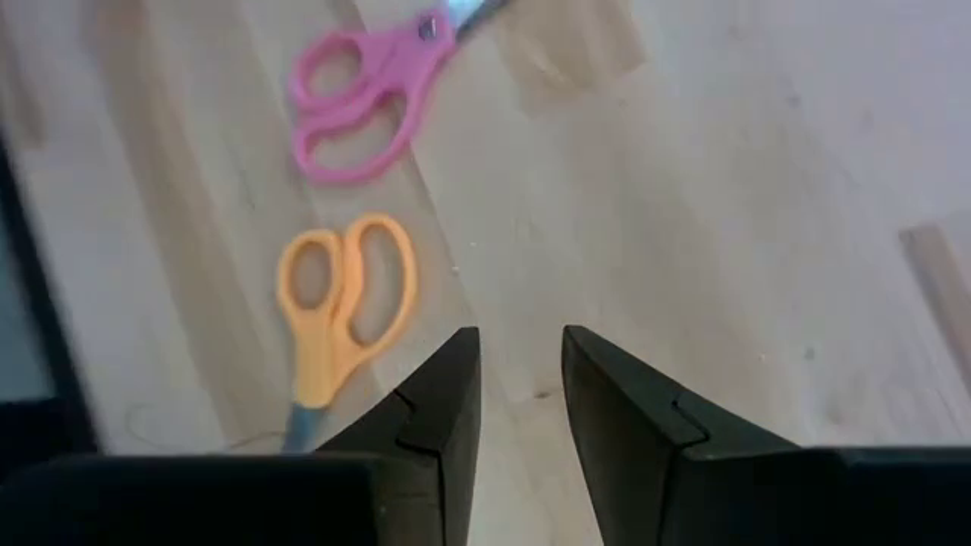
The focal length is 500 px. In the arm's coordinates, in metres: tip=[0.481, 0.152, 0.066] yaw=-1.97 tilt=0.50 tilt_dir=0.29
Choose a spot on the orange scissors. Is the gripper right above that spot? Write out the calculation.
Orange scissors: pixel (337, 310)
Spot straight below the gripper: (576, 326)
Offset right in the image ≈ -0.090 m
Offset up in the image ≈ 0.004 m
Image right, in the arm's axes = (cos(yaw), sin(yaw)) = (cos(-1.97), sin(-1.97)) = (-0.389, -0.921)
Image up, in the arm's axes = (-sin(yaw), cos(yaw)) = (0.921, -0.389)
Move = offset right · image right + offset up · image up = -0.090 · (-0.389, -0.921) + 0.004 · (0.921, -0.389) = (0.039, 0.081) m
Target = tip + move = (0.481, 0.152) + (0.039, 0.081) = (0.520, 0.233) m
Length of the move = √(0.039² + 0.081²) = 0.090 m
Lined up (within 0.02 m)? 0.090 ≥ 0.02, so no
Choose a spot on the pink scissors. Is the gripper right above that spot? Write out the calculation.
Pink scissors: pixel (372, 99)
Spot straight below the gripper: (576, 326)
Offset right in the image ≈ -0.073 m
Offset up in the image ≈ 0.083 m
Image right, in the arm's axes = (cos(yaw), sin(yaw)) = (cos(-1.97), sin(-1.97)) = (-0.389, -0.921)
Image up, in the arm's axes = (-sin(yaw), cos(yaw)) = (0.921, -0.389)
Move = offset right · image right + offset up · image up = -0.073 · (-0.389, -0.921) + 0.083 · (0.921, -0.389) = (0.105, 0.035) m
Target = tip + move = (0.481, 0.152) + (0.105, 0.035) = (0.586, 0.187) m
Length of the move = √(0.105² + 0.035²) = 0.111 m
Lined up (within 0.02 m)? 0.111 ≥ 0.02, so no
